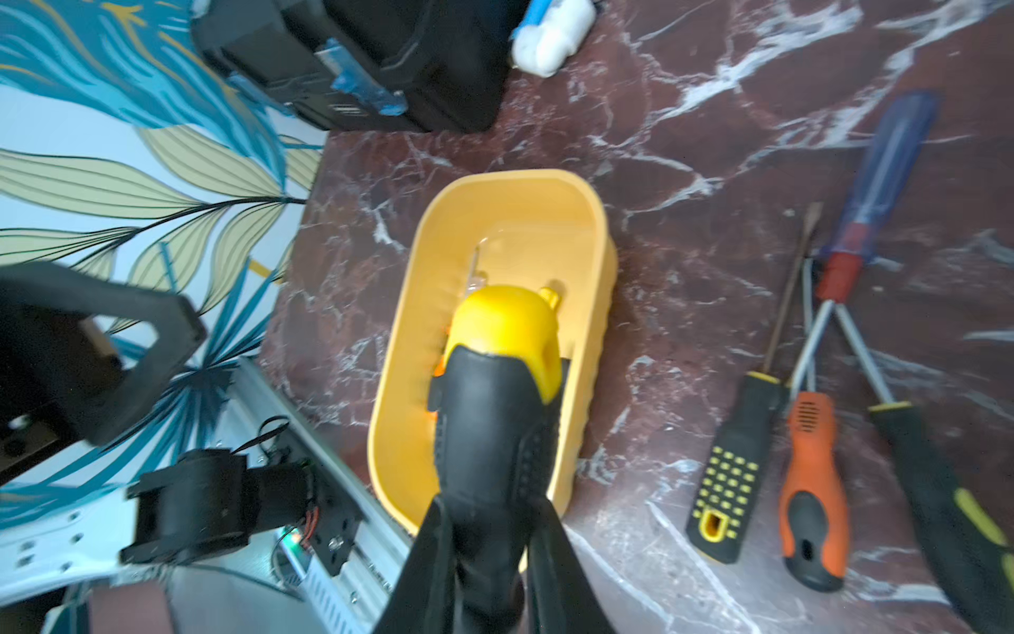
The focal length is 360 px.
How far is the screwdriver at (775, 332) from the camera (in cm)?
18.6
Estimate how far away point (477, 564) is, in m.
0.070
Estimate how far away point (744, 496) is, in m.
0.180
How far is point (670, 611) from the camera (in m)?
0.211
